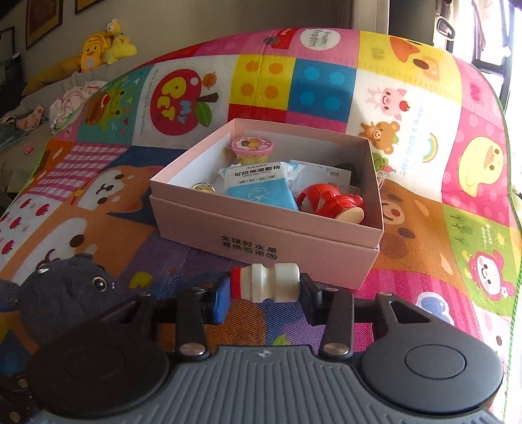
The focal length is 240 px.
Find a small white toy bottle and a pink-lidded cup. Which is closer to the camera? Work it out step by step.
Small white toy bottle: pixel (266, 282), depth ≈ 12.1 cm
Pink-lidded cup: pixel (252, 147), depth ≈ 31.3 cm
Comparison: 12.1 < 31.3
Closer to the camera: small white toy bottle
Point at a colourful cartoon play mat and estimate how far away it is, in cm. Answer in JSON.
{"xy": [98, 183], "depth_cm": 32.8}
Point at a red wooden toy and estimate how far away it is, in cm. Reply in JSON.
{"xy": [330, 202], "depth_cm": 19.4}
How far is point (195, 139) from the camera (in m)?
0.415
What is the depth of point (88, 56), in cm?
95.6
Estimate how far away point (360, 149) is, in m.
0.309
